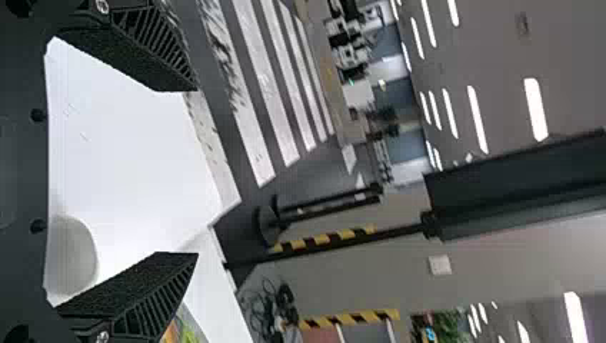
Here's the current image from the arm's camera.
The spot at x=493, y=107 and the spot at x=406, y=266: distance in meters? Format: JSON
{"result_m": 3.85}
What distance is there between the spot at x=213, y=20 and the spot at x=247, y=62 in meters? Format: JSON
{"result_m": 0.52}
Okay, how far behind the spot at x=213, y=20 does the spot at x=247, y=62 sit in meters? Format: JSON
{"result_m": 0.45}
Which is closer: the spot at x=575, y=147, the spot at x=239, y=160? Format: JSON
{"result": "spot at x=575, y=147"}
